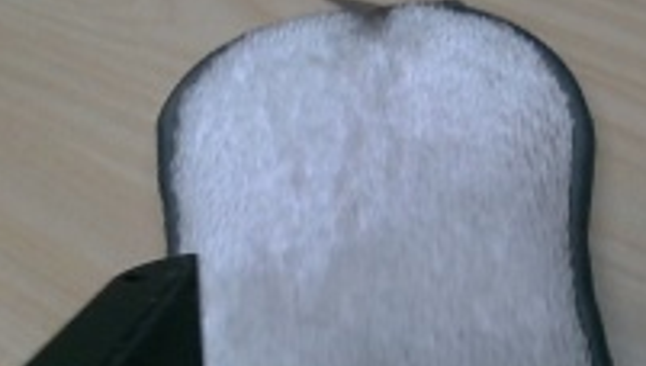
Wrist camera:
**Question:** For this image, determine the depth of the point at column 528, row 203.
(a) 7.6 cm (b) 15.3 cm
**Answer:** (b)

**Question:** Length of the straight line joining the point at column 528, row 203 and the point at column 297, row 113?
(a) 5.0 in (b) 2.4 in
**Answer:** (b)

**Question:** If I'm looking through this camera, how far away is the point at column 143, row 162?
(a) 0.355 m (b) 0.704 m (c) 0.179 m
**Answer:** (c)

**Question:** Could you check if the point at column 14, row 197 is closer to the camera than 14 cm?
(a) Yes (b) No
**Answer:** (b)

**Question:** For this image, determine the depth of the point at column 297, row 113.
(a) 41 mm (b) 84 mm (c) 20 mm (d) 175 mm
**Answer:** (d)

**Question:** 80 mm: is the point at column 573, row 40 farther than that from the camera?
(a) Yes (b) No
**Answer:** (a)

